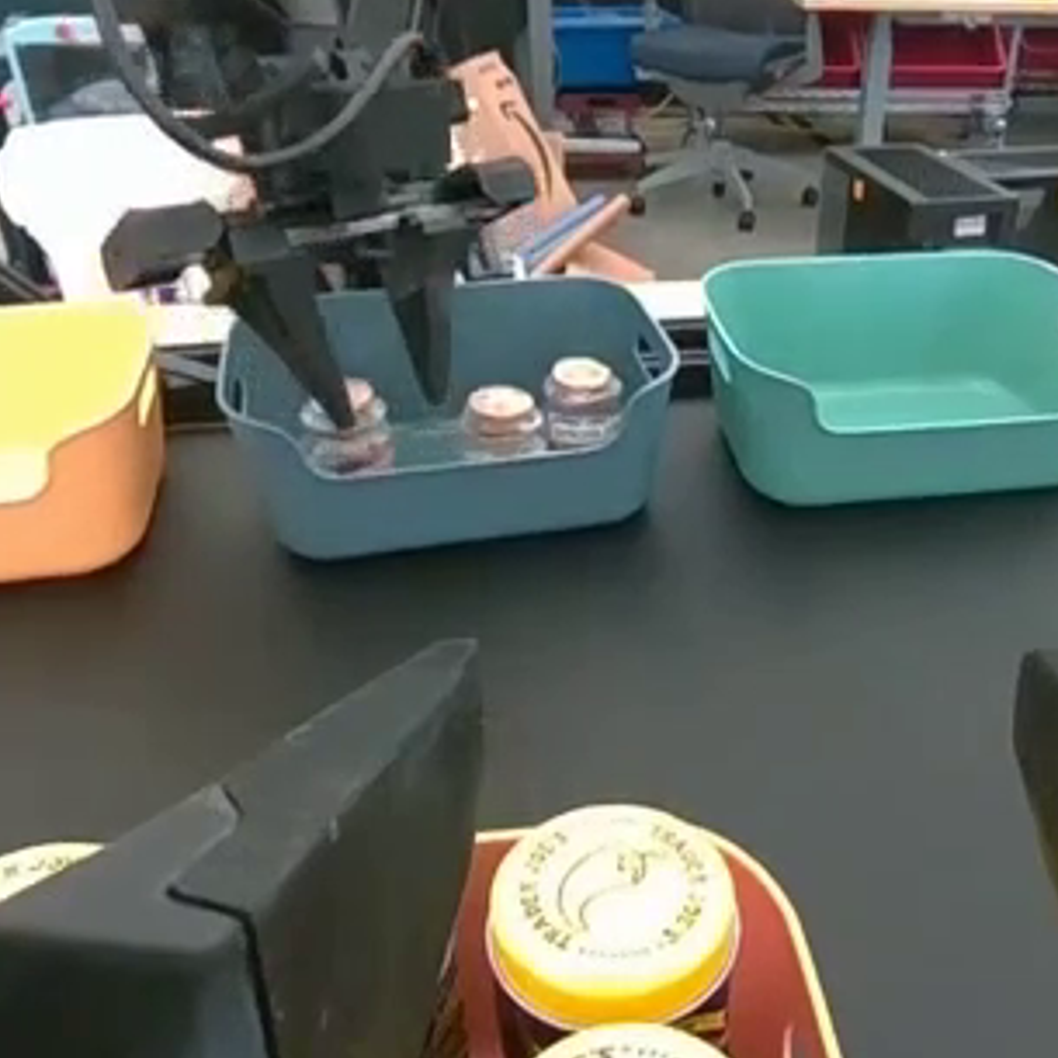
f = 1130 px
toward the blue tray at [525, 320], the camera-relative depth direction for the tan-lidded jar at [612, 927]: farther
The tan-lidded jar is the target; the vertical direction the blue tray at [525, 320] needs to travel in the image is down.
